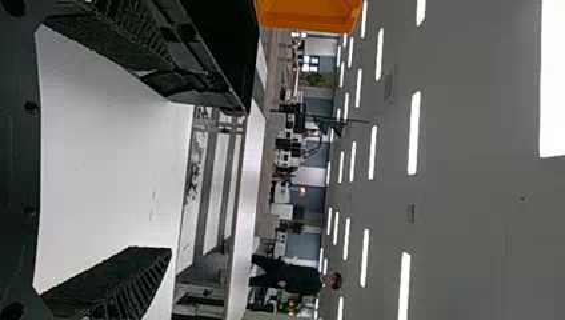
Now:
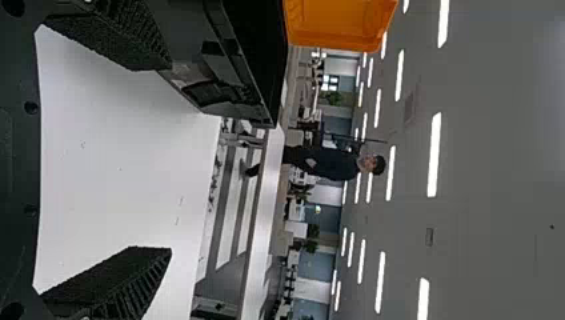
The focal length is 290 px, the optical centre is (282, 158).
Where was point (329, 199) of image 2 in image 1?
[314, 180]
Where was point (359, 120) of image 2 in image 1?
[340, 101]
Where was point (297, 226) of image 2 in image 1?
[283, 208]
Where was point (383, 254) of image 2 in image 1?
[366, 231]
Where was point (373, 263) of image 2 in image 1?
[358, 240]
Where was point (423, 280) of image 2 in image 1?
[405, 254]
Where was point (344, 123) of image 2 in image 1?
[326, 104]
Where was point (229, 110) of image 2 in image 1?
[197, 98]
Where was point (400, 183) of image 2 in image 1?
[382, 162]
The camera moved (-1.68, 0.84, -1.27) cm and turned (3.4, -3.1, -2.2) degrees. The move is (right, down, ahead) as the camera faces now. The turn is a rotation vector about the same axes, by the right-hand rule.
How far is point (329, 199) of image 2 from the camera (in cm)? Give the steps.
Match in image 1: (314, 180)
Lens distortion: small
Corrected for the turn = (314, 180) rotated by (-3.4, 3.1, 2.2) degrees = (329, 199)
Shift in x = 329 - 329 = 0 px, too small to triangulate
Depth ≈ 1207.9 cm
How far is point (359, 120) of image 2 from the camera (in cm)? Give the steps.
Match in image 1: (340, 101)
Lens distortion: small
Corrected for the turn = (340, 101) rotated by (-3.4, 3.1, 2.2) degrees = (358, 121)
Shift in x = 358 - 359 = -1 px, too small to triangulate
Depth ≈ 1105.4 cm
